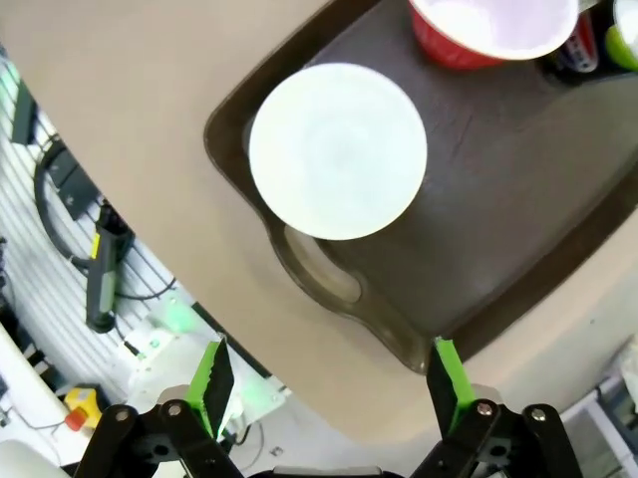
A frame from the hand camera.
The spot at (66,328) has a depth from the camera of 559 mm.
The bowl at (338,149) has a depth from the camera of 227 mm.
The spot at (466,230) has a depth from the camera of 275 mm.
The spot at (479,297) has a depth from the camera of 290 mm.
